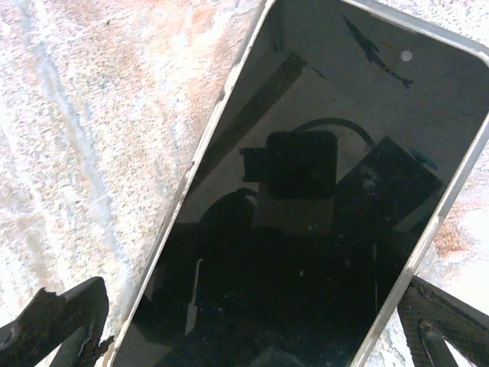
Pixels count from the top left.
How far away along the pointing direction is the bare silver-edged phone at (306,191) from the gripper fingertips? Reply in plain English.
About 1.0 cm along the axis.

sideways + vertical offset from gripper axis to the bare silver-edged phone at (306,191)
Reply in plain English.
Slide 1.5 cm to the right and 3.2 cm up.

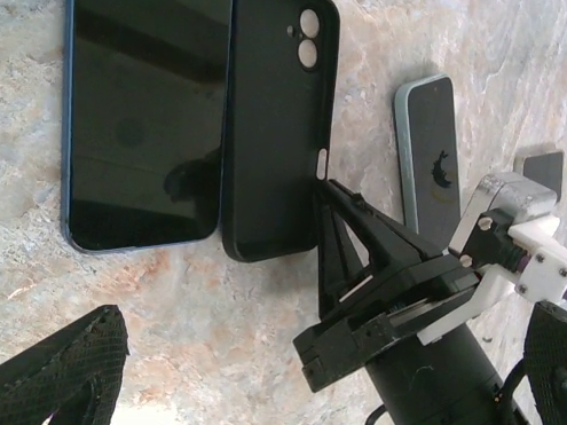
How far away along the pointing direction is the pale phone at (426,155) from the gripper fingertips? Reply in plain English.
About 24.9 cm along the axis.

